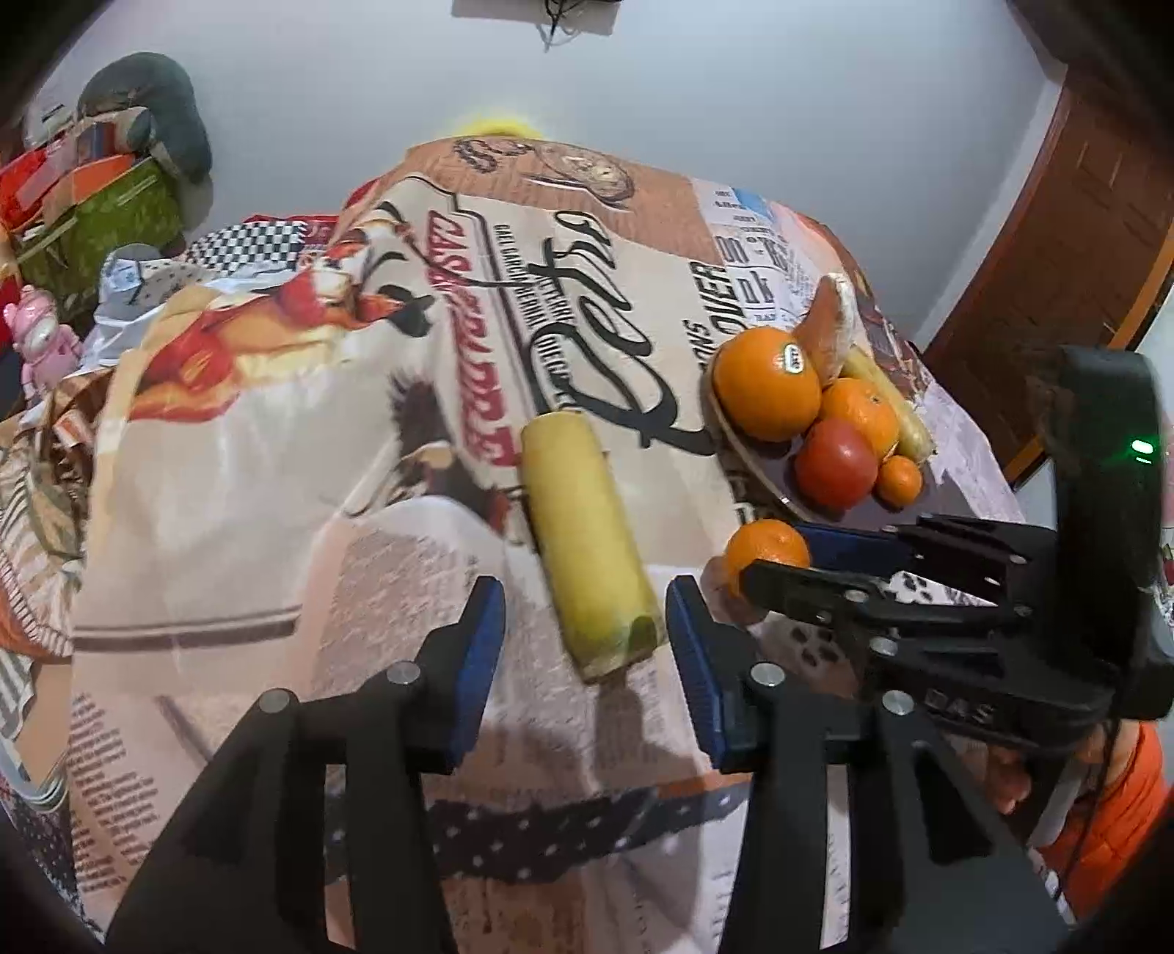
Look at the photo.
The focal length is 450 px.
Is this statement false or true: the cut yellow fruit at pixel (605,601) is not to the left of the tomato at pixel (837,459)?
1: false
2: true
1

If the cut yellow fruit at pixel (605,601) is nudged a bit to the left in the camera view, does the horizontal gap between it and the tomato at pixel (837,459) shrink?
1: yes
2: no
2

